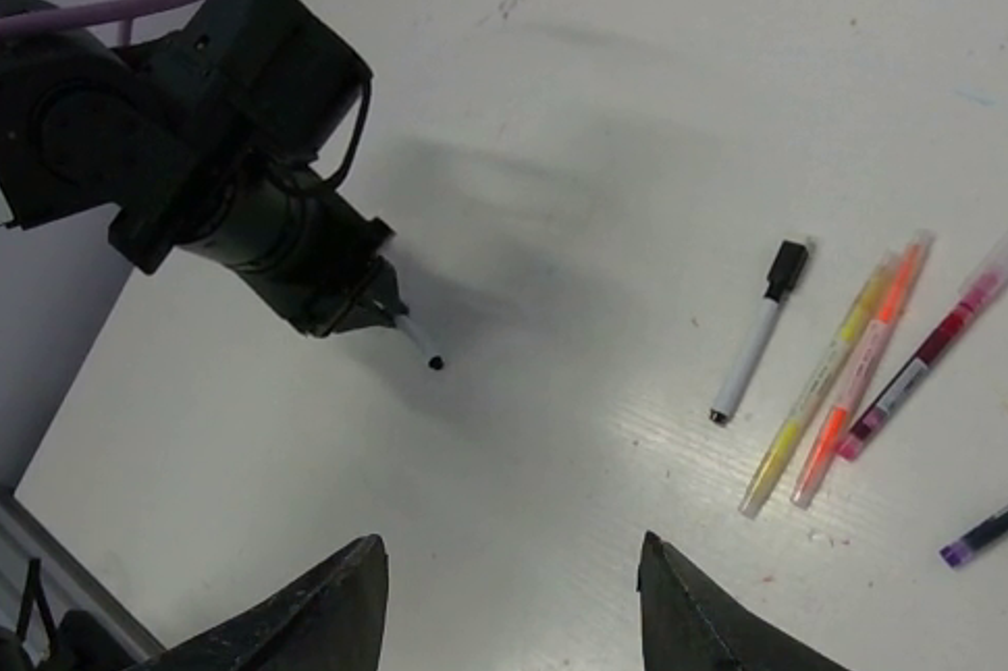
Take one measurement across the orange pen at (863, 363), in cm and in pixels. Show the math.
Real size ≈ 15.4 cm
Edges: (798, 503), (926, 232)
Size in pixels = √((926 − 798)² + (503 − 232)²) = 300 px
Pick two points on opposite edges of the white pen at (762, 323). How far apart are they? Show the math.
Real size ≈ 10.5 cm
Edges: (718, 424), (798, 244)
Size in pixels = √((798 − 718)² + (424 − 244)²) = 197 px
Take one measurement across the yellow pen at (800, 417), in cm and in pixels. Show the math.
Real size ≈ 15.4 cm
Edges: (745, 515), (893, 255)
Size in pixels = √((893 − 745)² + (515 − 255)²) = 299 px
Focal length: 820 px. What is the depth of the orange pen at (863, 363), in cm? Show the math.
Depth = focal length × real size ÷ size in pixels = 820 × 15.4 ÷ 300 = 42.1 cm
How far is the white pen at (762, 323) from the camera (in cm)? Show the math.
Depth = focal length × real size ÷ size in pixels = 820 × 10.5 ÷ 197 = 43.7 cm
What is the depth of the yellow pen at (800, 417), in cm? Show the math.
Depth = focal length × real size ÷ size in pixels = 820 × 15.4 ÷ 299 = 42.2 cm
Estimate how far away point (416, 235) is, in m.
0.569
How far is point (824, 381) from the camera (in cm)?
41.5
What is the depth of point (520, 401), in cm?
49.9
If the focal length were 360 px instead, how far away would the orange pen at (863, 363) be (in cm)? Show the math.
Depth = focal length × real size ÷ size in pixels = 360 × 15.4 ÷ 300 = 18.5 cm
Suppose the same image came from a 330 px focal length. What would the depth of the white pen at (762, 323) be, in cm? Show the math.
Depth = focal length × real size ÷ size in pixels = 330 × 10.5 ÷ 197 = 17.6 cm
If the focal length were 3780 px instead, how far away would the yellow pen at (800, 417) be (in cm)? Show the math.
Depth = focal length × real size ÷ size in pixels = 3780 × 15.4 ÷ 299 = 194.7 cm
